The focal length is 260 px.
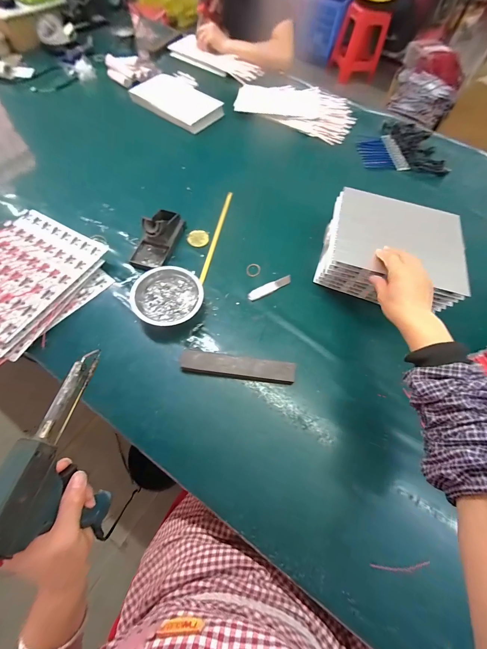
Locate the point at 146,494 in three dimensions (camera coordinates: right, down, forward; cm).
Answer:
(-36.7, 64.2, 98.6)

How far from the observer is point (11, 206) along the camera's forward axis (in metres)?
0.669

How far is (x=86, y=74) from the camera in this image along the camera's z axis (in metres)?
0.843

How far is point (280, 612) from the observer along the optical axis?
13.71 inches

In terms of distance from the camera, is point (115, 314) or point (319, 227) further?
point (319, 227)

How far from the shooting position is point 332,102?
0.851 meters

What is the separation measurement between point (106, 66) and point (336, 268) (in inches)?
40.08

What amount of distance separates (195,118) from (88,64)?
46.2 cm

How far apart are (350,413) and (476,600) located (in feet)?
0.831

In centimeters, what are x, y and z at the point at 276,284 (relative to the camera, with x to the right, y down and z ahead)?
(7.2, -8.5, 55.8)

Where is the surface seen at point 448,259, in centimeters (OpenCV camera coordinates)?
(38.8, -12.3, 49.4)

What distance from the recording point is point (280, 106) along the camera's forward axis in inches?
32.10

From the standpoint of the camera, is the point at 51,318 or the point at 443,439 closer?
the point at 443,439

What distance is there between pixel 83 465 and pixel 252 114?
1361mm

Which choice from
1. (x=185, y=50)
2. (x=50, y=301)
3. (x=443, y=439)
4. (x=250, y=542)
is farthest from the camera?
(x=185, y=50)

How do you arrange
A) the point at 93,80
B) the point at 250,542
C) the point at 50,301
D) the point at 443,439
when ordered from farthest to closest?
the point at 93,80 → the point at 50,301 → the point at 250,542 → the point at 443,439

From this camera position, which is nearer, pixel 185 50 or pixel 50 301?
pixel 50 301

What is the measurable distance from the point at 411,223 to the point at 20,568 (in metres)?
0.735

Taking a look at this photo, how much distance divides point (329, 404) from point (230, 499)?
8.72 inches

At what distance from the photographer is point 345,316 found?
0.534m

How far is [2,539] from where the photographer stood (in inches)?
8.47

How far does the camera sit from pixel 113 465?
40.44 inches

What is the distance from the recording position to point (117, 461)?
1.039 meters
